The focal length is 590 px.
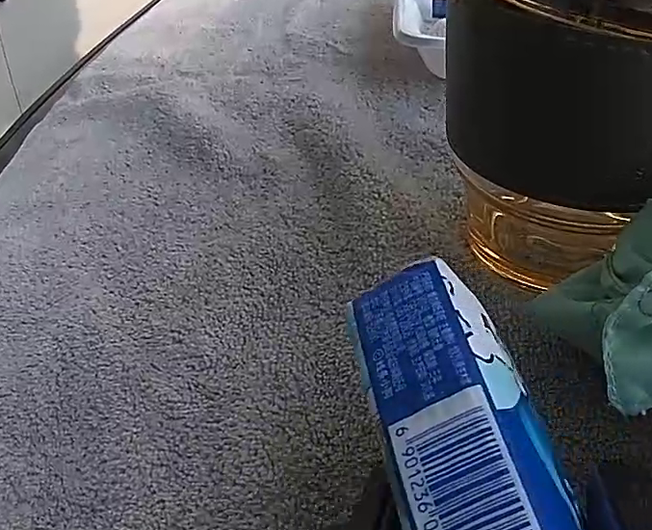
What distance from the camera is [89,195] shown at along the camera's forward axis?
26.8 centimetres

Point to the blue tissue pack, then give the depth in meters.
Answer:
[466, 474], 0.092 meters

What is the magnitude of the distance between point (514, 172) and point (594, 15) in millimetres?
50

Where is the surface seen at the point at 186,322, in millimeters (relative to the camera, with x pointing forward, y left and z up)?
(193, 47, -18)

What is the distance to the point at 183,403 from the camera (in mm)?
168

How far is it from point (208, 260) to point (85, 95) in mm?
227

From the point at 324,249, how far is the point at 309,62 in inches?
7.18

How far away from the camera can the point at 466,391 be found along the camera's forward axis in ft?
0.342

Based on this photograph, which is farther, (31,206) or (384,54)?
(384,54)

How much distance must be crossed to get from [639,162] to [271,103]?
0.215 meters

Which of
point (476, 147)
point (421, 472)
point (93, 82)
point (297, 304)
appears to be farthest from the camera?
point (93, 82)

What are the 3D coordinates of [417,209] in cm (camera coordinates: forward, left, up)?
(22.2, -3.4, 2.1)

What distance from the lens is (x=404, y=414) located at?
0.356 feet

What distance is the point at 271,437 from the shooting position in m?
0.155

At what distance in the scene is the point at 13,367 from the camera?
19.0 centimetres

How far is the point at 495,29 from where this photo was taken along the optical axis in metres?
0.133

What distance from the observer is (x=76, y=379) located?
0.596 feet

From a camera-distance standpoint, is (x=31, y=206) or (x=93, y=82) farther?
(x=93, y=82)
